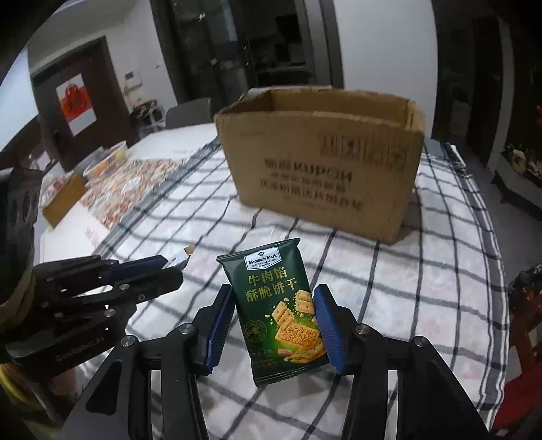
**is the point at <395, 252> behind the point at <279, 206> depth-wise
[A] Yes [B] No**
B

**How much farther off is the point at <392, 116> than the point at <251, 392>?
[A] 0.08 m [B] 0.16 m**
A

**Say the depth of the point at <257, 198>.
[A] 0.56 m [B] 0.30 m**
B

**What is the distance between the camera and the point at <169, 102>?
[A] 0.98 m [B] 1.65 m**
B

**Please determine how far apart the point at <257, 198> and the point at <251, 392> are.
[A] 0.36 m [B] 0.25 m**
B

